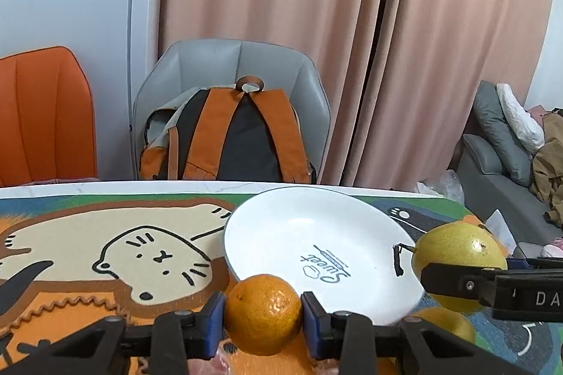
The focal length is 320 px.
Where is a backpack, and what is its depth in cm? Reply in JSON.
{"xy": [223, 133], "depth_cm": 65.4}
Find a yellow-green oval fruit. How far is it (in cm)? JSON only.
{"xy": [459, 241], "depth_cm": 18.1}
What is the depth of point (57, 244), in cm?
31.1
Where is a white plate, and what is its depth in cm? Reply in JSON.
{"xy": [330, 244], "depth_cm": 36.5}
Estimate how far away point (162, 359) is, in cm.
7.2
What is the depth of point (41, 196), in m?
0.376
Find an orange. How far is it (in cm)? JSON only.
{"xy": [261, 307], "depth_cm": 12.4}
